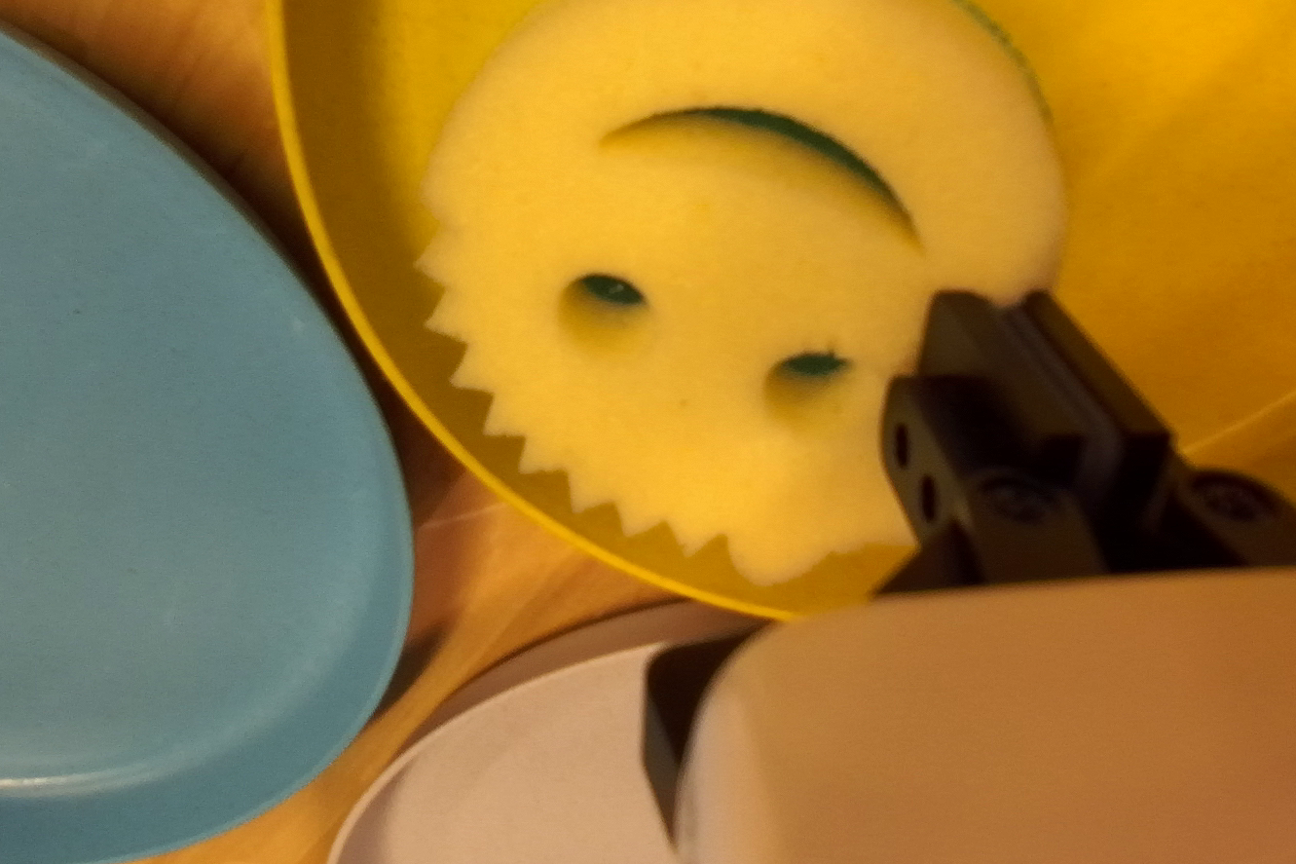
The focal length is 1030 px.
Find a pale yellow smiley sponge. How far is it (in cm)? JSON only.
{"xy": [746, 163], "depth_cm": 14.9}
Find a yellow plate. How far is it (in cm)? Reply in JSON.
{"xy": [1252, 13], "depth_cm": 18.0}
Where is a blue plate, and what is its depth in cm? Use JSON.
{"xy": [31, 539], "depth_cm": 24.6}
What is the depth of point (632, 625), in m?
0.251
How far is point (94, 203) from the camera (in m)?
0.196
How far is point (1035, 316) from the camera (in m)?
0.140
